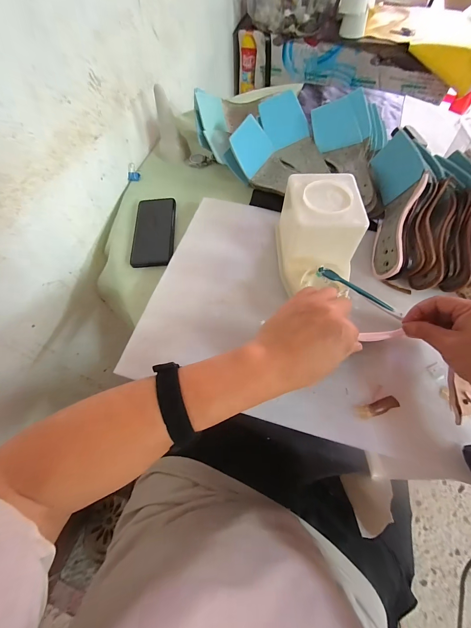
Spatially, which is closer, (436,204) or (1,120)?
(1,120)

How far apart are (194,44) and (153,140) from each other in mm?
308

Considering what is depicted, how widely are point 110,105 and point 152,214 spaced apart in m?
0.21

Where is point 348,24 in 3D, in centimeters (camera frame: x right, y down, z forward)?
(34.9, -88.9, 81.4)

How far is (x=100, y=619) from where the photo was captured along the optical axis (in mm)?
229

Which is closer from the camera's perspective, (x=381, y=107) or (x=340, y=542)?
(x=340, y=542)

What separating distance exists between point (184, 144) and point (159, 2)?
0.25 meters

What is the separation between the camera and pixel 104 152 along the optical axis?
511 mm

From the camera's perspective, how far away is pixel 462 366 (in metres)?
0.30

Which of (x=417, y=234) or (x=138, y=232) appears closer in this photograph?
(x=417, y=234)

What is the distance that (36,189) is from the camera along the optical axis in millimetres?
410

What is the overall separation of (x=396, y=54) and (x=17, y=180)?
105.5cm

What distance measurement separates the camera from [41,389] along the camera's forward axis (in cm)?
51.8

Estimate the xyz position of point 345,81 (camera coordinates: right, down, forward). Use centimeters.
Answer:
(36.1, -76.4, 87.2)

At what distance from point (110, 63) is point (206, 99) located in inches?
6.99

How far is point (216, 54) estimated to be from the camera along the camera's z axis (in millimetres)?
831

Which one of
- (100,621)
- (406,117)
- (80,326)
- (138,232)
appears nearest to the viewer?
(100,621)

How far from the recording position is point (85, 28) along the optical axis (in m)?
0.41

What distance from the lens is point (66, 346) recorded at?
56.1cm

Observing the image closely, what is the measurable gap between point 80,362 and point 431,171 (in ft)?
2.54

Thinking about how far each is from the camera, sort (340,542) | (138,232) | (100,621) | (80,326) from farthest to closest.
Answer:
(80,326)
(138,232)
(340,542)
(100,621)

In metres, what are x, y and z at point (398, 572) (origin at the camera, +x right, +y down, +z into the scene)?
(0.255, 0.404, 0.414)

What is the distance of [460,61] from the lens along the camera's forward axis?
75.3cm
